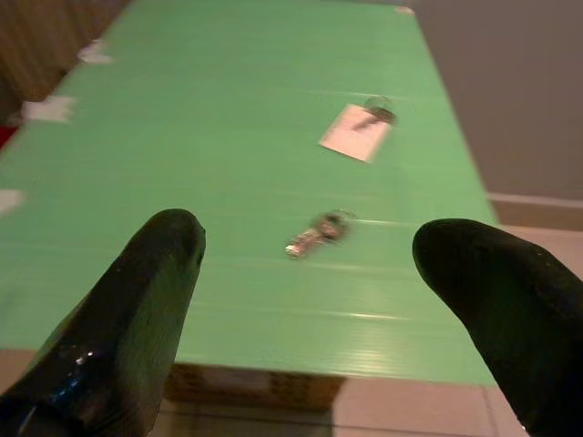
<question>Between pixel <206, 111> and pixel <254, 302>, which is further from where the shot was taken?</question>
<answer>Pixel <206, 111> is further.</answer>
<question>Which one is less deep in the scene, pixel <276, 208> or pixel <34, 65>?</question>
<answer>Pixel <276, 208>.</answer>
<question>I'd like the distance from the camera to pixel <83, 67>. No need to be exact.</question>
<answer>That's 18 inches.</answer>
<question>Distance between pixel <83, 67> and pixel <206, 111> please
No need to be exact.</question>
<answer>Roughly 7 inches.</answer>
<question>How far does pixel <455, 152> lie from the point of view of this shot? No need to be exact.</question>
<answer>Roughly 15 inches.</answer>
